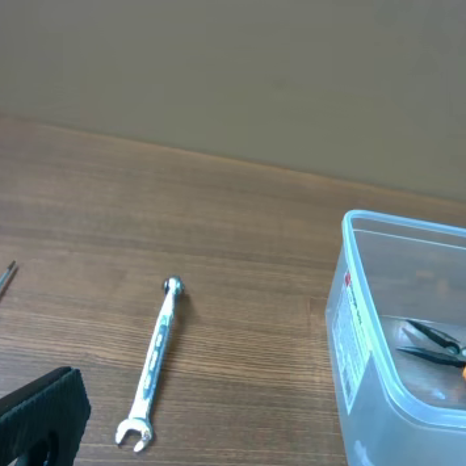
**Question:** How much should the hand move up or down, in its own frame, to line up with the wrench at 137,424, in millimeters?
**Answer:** 135 millimeters down.

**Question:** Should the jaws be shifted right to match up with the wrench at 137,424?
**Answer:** No.

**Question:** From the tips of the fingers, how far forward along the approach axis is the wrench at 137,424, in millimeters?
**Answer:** 103 millimeters.

